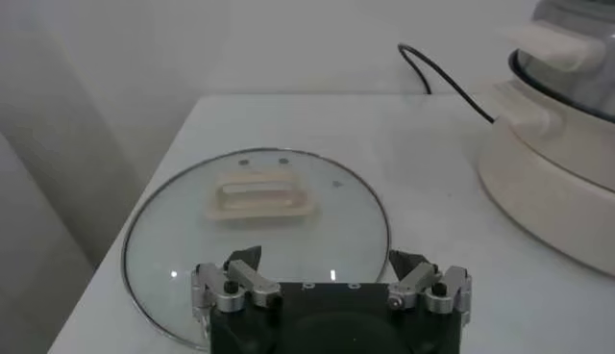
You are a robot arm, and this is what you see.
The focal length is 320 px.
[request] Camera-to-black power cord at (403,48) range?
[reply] Its depth is about 54.2 cm.
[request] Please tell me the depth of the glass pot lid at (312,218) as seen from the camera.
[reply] Around 35.6 cm.
